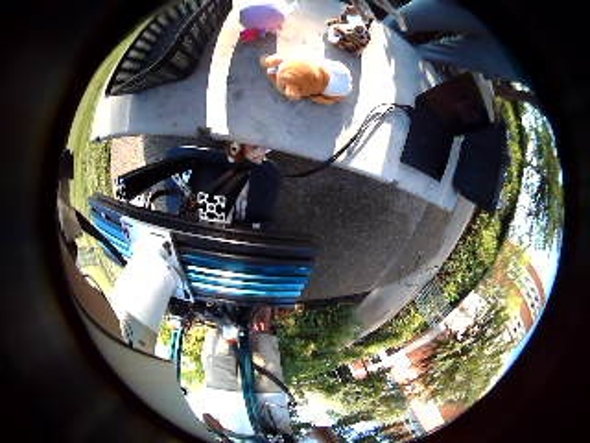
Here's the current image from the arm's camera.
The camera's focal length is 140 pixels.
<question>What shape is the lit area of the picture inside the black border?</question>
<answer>Circle</answer>
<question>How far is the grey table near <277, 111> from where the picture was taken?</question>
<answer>28.0 centimetres</answer>
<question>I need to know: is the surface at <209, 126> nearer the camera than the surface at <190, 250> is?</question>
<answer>No</answer>
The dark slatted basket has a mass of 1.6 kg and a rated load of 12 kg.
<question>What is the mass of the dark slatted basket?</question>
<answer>1.6 kg</answer>
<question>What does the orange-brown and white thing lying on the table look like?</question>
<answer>A stuffed toy</answer>
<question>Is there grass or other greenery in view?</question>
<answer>Yes, there is.</answer>
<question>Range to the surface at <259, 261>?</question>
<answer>19.3 centimetres</answer>
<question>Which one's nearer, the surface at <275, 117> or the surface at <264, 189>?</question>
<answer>The surface at <275, 117></answer>
